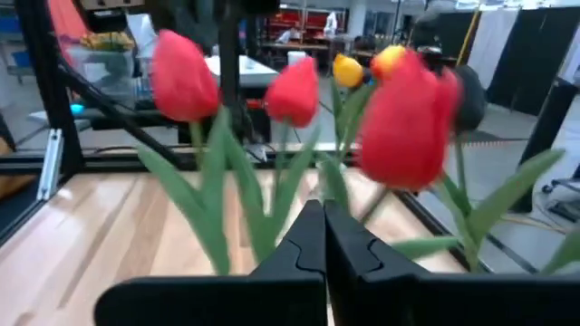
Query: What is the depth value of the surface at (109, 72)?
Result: 105.2 cm
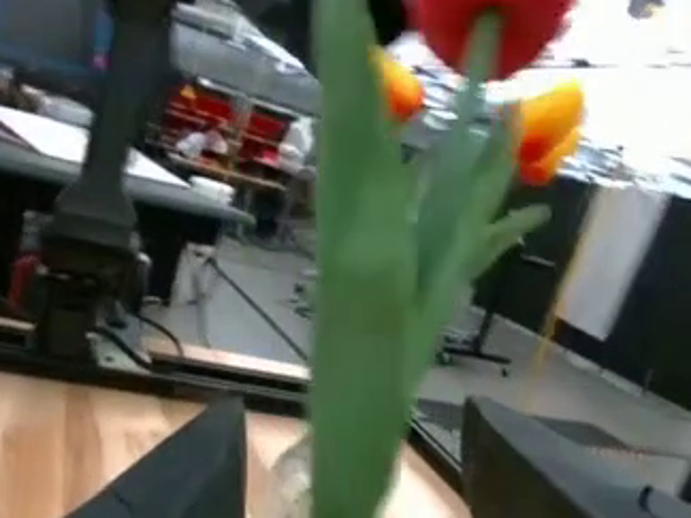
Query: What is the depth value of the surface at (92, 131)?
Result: 60.4 cm
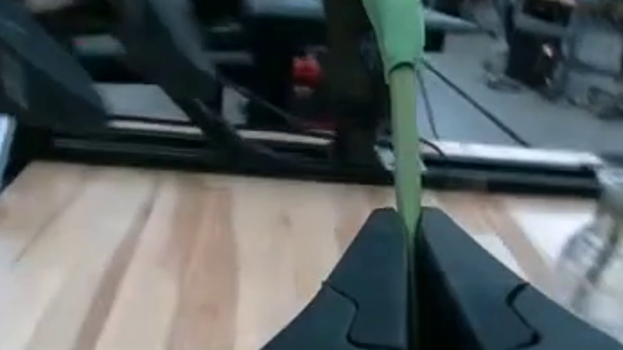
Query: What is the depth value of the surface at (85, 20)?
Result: 23.6 cm
